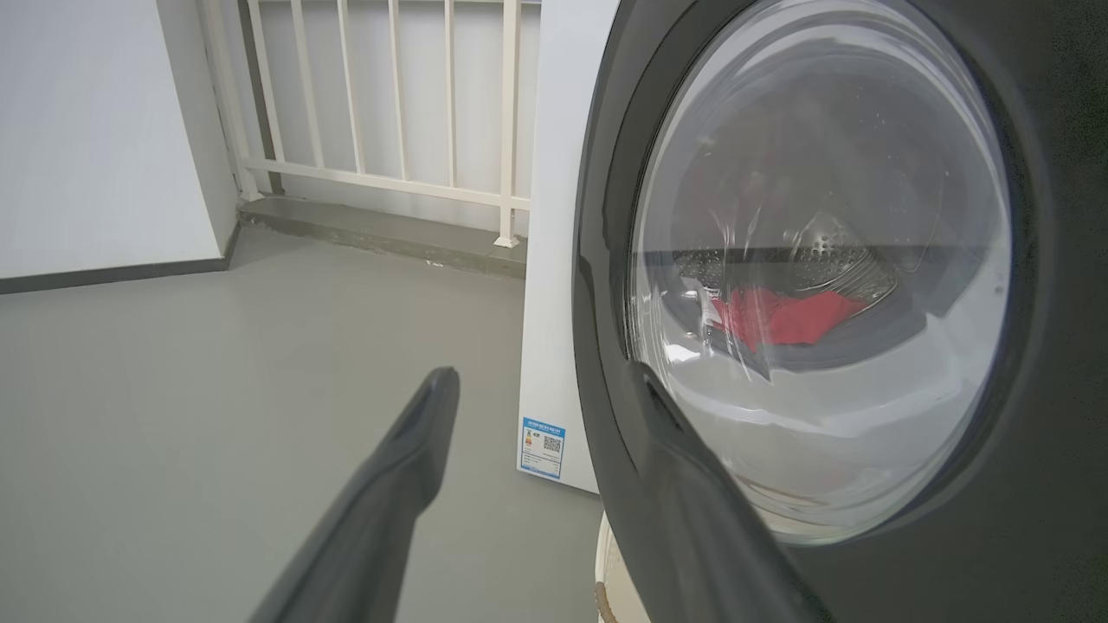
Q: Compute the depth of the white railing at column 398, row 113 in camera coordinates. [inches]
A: 44.4in.
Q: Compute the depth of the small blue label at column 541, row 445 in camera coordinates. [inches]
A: 23.8in.
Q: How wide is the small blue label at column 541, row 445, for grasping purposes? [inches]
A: 2.5in.
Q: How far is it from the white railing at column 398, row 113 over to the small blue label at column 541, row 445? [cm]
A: 96.5cm.
